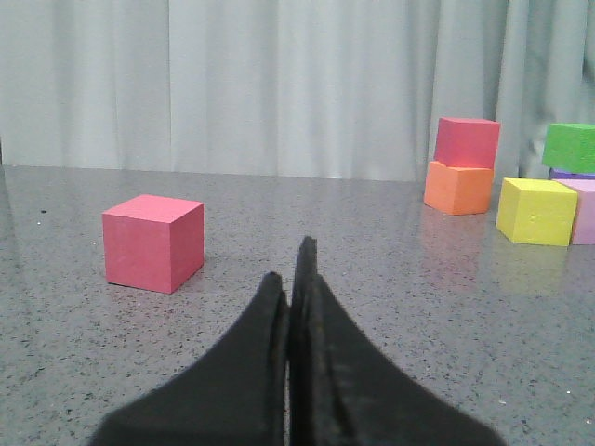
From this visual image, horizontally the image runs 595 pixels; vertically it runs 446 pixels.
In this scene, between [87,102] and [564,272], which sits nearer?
[564,272]

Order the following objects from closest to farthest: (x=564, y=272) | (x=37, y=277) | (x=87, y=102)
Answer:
(x=37, y=277) < (x=564, y=272) < (x=87, y=102)

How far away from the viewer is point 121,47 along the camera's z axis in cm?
74.1

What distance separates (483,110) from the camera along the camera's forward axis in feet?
2.50

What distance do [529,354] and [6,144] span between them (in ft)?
2.75

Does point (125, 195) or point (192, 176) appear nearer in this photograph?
point (125, 195)

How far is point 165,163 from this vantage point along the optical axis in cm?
79.3

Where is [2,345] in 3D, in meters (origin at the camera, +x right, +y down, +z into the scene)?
(-0.189, 0.091, 0.294)

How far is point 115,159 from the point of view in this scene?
0.79 m

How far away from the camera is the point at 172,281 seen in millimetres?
367

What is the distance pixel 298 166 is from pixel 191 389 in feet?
2.41

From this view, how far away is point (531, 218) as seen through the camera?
1.662 feet

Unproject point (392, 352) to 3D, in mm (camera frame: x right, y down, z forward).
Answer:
(63, 100, 303)

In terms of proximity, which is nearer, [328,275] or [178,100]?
[328,275]

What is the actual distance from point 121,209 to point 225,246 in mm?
124

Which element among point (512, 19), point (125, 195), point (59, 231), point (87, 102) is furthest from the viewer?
point (87, 102)

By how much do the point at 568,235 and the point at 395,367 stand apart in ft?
1.69

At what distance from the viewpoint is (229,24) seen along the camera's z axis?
28.82 inches

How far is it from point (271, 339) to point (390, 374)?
24 millimetres

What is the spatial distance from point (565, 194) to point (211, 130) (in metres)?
0.53

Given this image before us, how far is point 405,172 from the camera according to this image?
2.616 feet

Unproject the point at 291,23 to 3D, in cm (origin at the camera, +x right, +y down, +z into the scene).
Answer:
(-1.1, -28.5, 73.1)

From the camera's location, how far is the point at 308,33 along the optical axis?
0.73 meters
